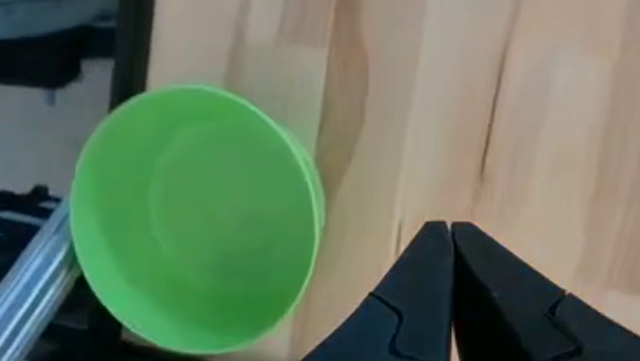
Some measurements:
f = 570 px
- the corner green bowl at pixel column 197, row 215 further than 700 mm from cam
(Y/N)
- N
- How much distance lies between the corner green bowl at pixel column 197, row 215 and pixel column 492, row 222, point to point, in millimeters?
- Looks like 148 mm.
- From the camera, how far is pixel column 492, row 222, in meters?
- Close to 0.258 m.
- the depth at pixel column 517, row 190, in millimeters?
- Around 252 mm.
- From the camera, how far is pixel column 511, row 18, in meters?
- 0.244 m, roughly.
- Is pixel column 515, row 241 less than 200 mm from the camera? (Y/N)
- N
